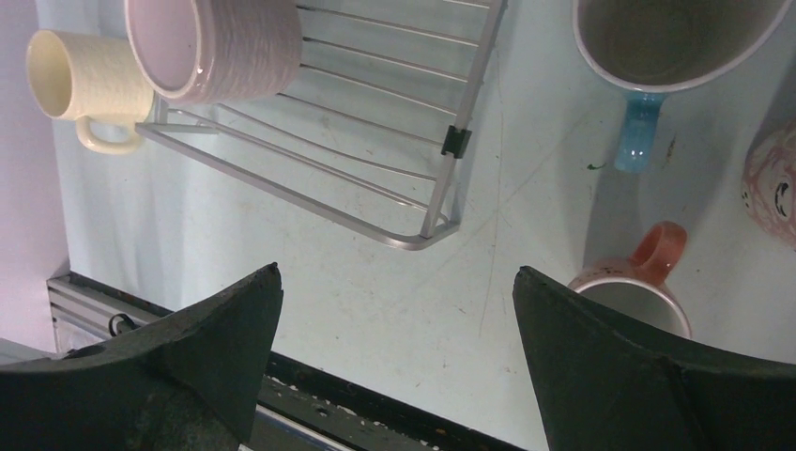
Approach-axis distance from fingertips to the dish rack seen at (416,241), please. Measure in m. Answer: 0.082 m.
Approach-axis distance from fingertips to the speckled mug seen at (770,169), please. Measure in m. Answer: 0.075 m.
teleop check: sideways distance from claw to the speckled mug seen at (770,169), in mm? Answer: Roughly 197 mm right for the speckled mug seen at (770,169).
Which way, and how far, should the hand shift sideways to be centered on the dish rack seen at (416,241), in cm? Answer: Maybe 1.2 cm right.
